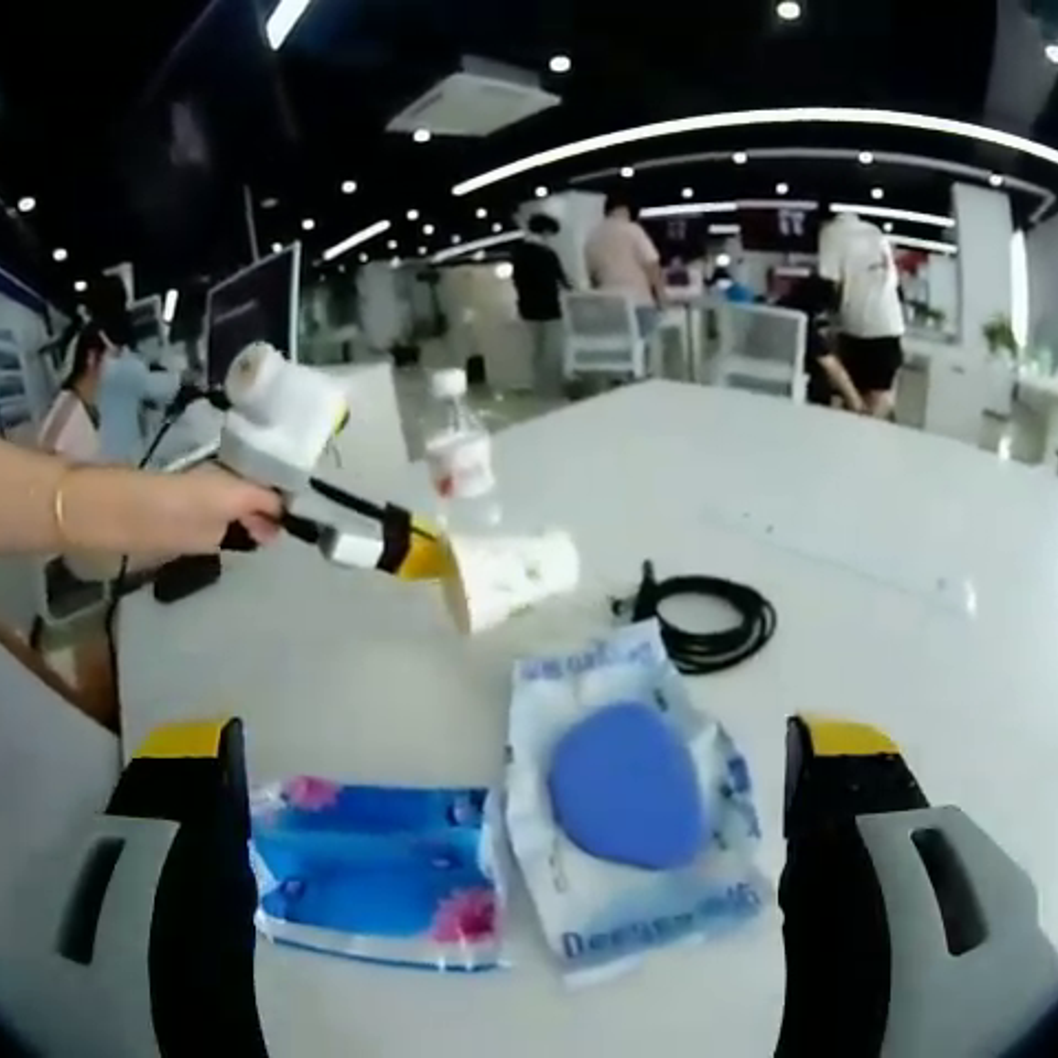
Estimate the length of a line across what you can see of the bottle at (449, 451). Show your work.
Physical size ≈ 5.8 cm
Endpoints: (426, 455), (489, 447)
Apparent size = sqrt((489 - 426)^2 + (455 - 447)^2) = 64 px
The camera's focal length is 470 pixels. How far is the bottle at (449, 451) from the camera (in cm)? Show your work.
Depth = focal length * physical size / apparent size = 470 * 5.8 / 64 = 42.6 cm
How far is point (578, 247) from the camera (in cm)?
289.0
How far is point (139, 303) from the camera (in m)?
2.988
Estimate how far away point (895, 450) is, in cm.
56.9
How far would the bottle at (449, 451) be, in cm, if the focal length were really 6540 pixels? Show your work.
Depth = focal length * physical size / apparent size = 6540 * 5.8 / 64 = 592.7 cm
